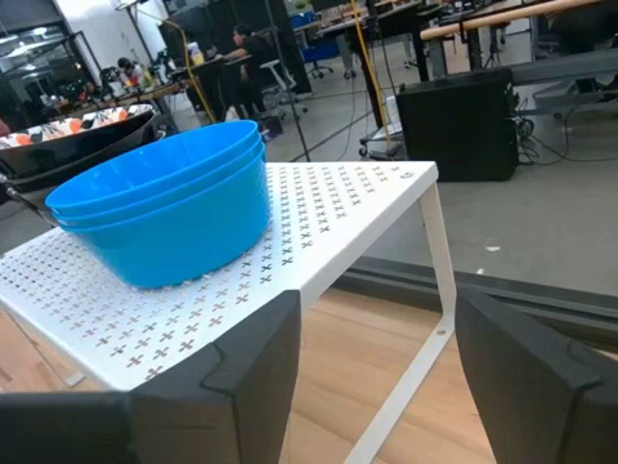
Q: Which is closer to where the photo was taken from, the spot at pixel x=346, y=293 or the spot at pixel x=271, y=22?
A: the spot at pixel x=346, y=293
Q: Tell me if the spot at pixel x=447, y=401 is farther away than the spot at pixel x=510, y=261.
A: no
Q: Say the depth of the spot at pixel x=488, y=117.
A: 7.6 feet
